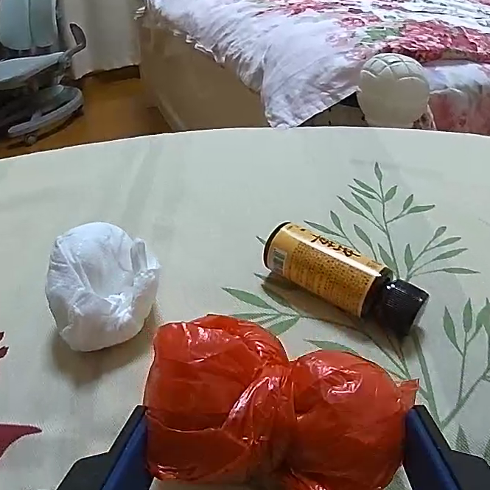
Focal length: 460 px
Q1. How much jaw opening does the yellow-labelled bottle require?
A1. 2.4 cm.

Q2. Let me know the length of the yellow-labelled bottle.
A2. 7.0 cm.

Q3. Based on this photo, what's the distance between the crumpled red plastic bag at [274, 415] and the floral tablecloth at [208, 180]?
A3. 19.4 cm.

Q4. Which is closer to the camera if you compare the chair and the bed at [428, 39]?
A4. The bed.

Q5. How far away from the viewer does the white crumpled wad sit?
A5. 16.0 cm.

